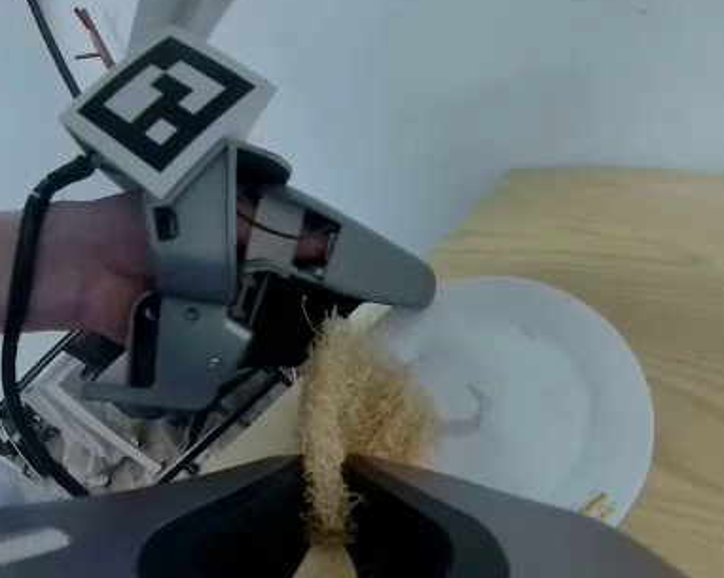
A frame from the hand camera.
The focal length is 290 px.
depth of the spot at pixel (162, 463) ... 1182 millimeters
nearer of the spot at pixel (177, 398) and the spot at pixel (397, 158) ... the spot at pixel (177, 398)
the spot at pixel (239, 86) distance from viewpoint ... 90 millimeters
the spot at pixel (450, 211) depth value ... 556 millimeters
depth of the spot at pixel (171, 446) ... 1264 millimeters
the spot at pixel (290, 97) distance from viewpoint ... 614 millimeters
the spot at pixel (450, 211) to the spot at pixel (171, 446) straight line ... 1769 millimeters
